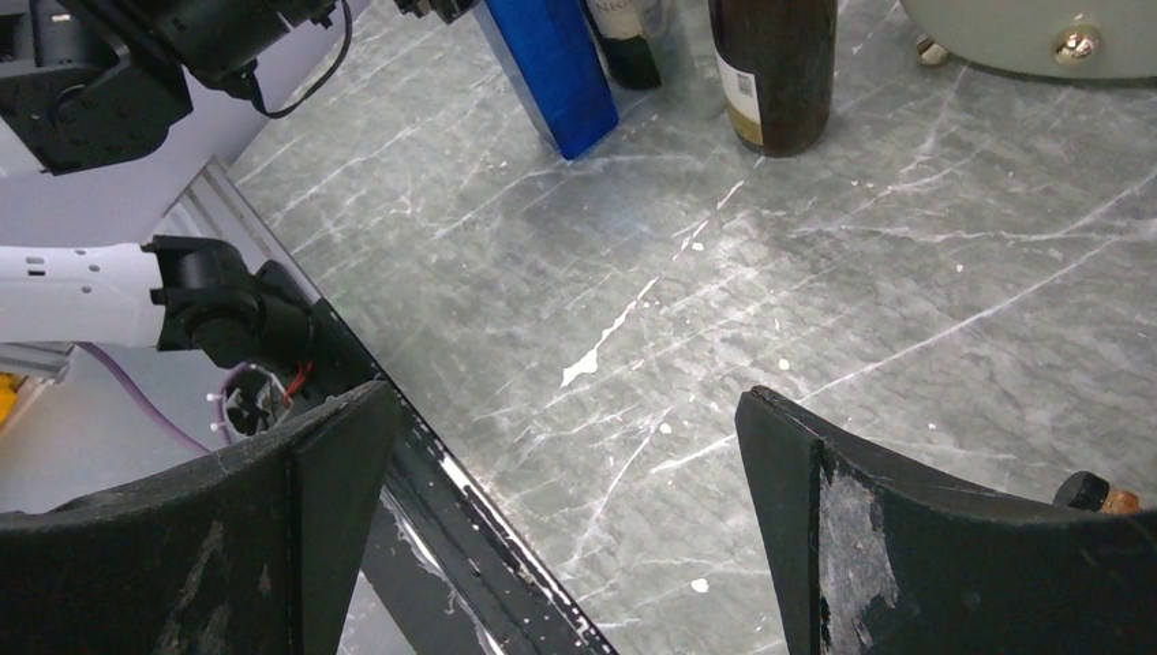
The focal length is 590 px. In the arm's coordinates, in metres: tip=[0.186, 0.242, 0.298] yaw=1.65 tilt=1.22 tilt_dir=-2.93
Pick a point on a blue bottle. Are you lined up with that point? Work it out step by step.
Blue bottle: at (536, 33)
Spot straight below the gripper: (722, 479)
Offset right in the picture: about -0.084 m
Offset up in the picture: about 0.280 m
Picture right, in the arm's axes = (cos(yaw), sin(yaw)) = (cos(1.65), sin(1.65)) = (-0.079, 0.997)
Picture up, in the arm's axes = (-sin(yaw), cos(yaw)) = (-0.997, -0.079)
Move = offset right * picture right + offset up * picture up = -0.084 * (-0.079, 0.997) + 0.280 * (-0.997, -0.079) = (-0.273, -0.106) m
New position = tip + move = (0.186, 0.242) + (-0.273, -0.106) = (-0.087, 0.136) m
Distance to move = sqrt((-0.273)^2 + (-0.106)^2) = 0.293 m
Lined up (within 0.02 m)? 0.293 >= 0.02, so no
